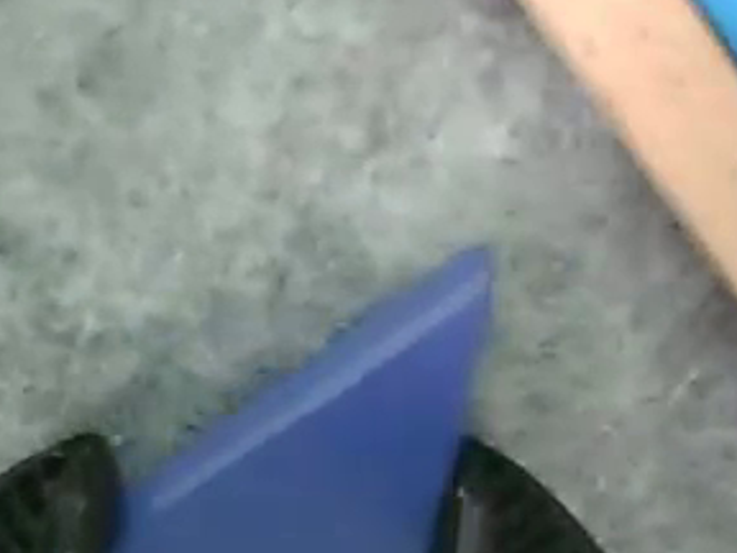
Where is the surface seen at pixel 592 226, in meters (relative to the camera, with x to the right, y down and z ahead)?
(0.021, -0.005, 0.115)

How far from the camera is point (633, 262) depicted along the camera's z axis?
4.62 inches

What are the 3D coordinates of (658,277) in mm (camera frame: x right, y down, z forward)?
(28, 0, 118)

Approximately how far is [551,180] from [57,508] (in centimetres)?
5.6

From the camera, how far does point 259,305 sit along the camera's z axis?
4.50 inches

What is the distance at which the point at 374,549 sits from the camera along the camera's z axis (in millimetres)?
116

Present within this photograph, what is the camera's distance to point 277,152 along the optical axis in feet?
0.355

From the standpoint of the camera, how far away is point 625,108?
10.2 cm

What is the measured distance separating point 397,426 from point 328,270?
1.6cm

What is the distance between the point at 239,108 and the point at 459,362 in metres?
0.032

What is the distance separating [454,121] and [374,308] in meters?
0.020

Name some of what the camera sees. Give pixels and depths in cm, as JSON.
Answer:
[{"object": "blue triangle", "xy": [303, 549], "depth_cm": 11.5}, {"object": "tray", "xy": [699, 162], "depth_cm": 10.5}]

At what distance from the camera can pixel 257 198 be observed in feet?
0.361

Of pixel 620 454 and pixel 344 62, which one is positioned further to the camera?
pixel 620 454

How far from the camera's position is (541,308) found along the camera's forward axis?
0.388 ft

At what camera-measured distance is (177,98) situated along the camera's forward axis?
0.105 meters
